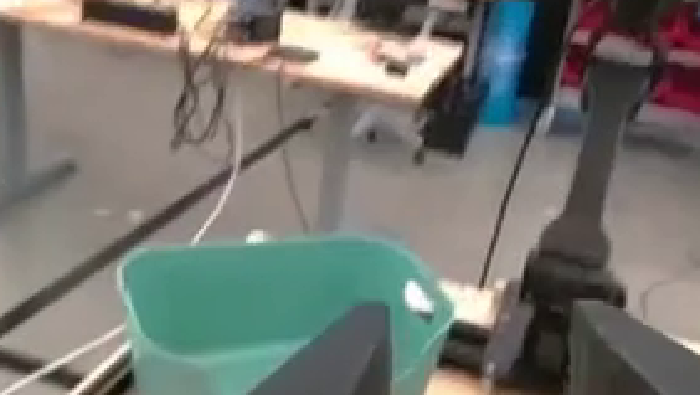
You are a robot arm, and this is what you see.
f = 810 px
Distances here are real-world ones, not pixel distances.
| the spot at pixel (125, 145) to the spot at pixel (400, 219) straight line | 1.3 m |
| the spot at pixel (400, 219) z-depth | 3.3 m |
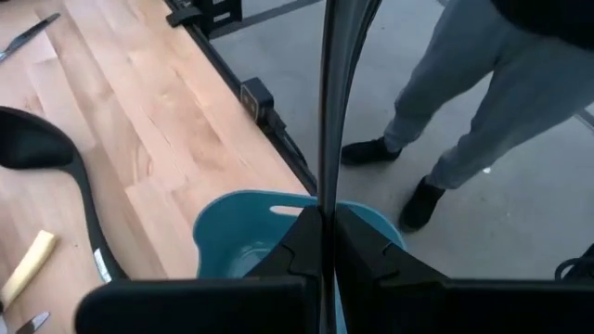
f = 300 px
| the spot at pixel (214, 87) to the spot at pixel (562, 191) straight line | 1.7 m |
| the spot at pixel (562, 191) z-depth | 1.4 m |
